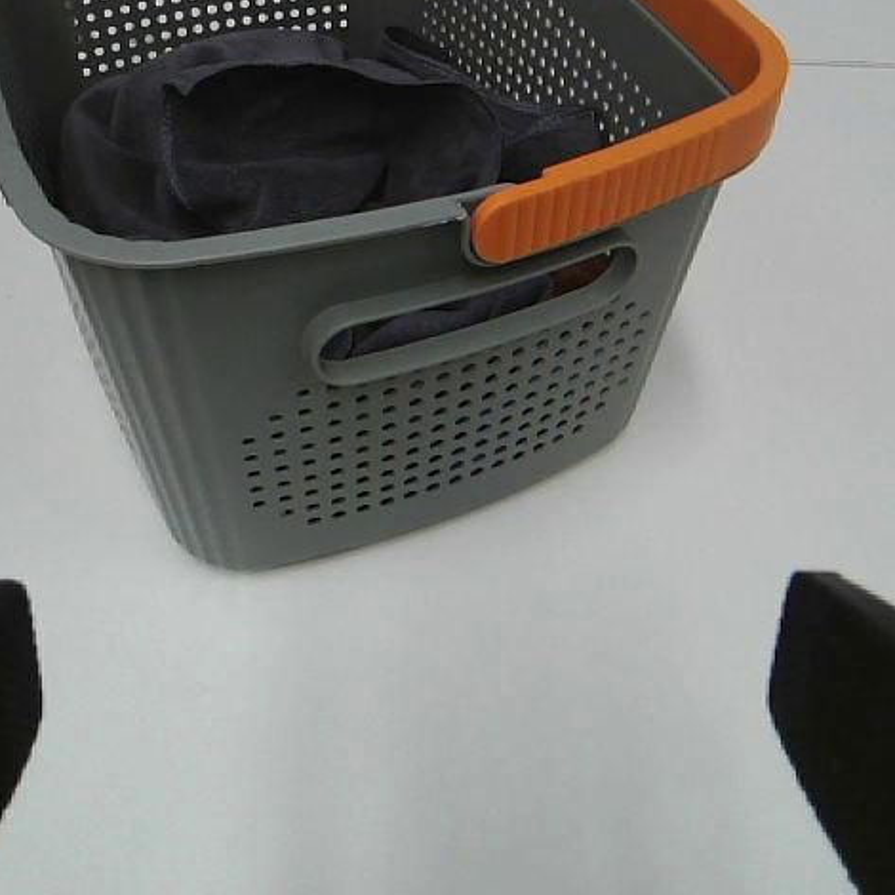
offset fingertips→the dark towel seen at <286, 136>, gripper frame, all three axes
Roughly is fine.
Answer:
5 cm to the left / 3 cm up / 36 cm forward.
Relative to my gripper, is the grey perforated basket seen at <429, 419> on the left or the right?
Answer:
Right.
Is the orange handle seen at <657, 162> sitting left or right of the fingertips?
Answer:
Right.
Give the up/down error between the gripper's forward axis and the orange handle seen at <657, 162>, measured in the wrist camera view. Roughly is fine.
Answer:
4 cm up.
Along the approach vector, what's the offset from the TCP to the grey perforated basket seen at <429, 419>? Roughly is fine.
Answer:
About 22 cm.
